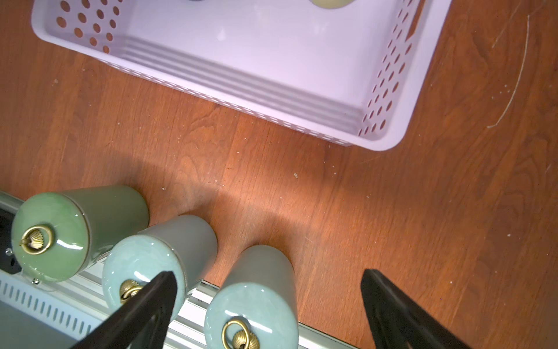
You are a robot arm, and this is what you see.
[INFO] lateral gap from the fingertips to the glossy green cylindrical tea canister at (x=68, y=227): Left: 18 centimetres
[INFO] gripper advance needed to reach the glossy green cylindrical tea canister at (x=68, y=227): 7 centimetres
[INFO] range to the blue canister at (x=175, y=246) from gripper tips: 12 centimetres
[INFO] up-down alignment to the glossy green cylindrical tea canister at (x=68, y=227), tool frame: Down: 3 centimetres
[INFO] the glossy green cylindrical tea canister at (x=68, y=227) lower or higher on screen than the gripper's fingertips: Higher
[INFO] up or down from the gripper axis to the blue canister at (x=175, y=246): Down
